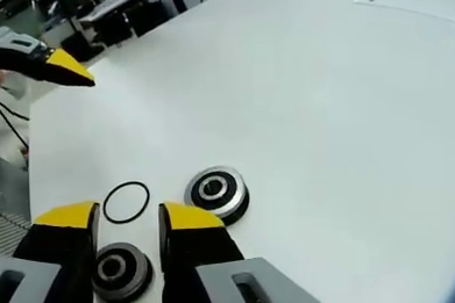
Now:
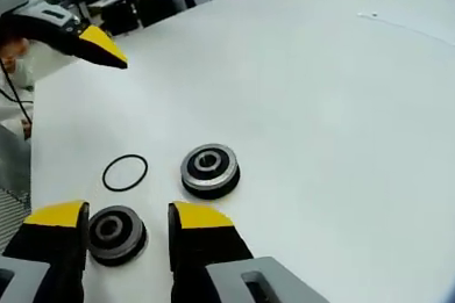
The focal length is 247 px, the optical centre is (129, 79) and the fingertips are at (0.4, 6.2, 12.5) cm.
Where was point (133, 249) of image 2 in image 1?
[138, 288]
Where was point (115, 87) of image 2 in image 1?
[113, 104]
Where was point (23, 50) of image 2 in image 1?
out of view
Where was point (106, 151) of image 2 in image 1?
[106, 177]
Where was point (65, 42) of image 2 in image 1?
[35, 68]
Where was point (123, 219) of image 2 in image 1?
[127, 259]
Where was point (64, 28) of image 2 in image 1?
[32, 55]
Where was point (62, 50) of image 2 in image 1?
[33, 76]
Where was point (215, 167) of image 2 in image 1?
[222, 194]
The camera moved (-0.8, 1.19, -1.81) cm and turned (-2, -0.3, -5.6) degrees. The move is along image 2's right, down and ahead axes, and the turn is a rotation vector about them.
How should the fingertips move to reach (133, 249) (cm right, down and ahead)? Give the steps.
Match in image 1: (138, 288)
Lens distortion: too large to triangulate
Estimated depth ≈ 12.6 cm
Right of the camera ≈ 0.2 cm
Down from the camera ≈ 10.5 cm
From the fingertips = (right, down, depth) − fingertips = (0.2, 10.5, 12.6) − (0.4, 6.2, 12.5) = (-0.2, 4.3, 0.1) cm
Would closing now pinch that exact spot? no
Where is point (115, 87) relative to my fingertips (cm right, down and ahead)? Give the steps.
Match in image 1: (113, 104)
Lens distortion: small
With the camera's turn undone = (113, 104) rotated by (2, 0.3, 5.6) degrees = (112, 94)
Shift in y = 94 − 87 = 7 px, too small to triangulate
Estimated depth ≈ 37.7 cm
Right of the camera = (x − centre x) × depth / focal length = (115 − 129) × 37.7 / 247 = -2.1 cm
Down from the camera = (y − centre y) × depth / focal length = (87 − 79) × 37.7 / 247 = 1.2 cm
From the fingertips = (right, down, depth) − fingertips = (-2.1, 1.2, 37.7) − (0.4, 6.2, 12.5) = (-2.5, -5.0, 25.2) cm
Would closing now pinch that exact spot? no
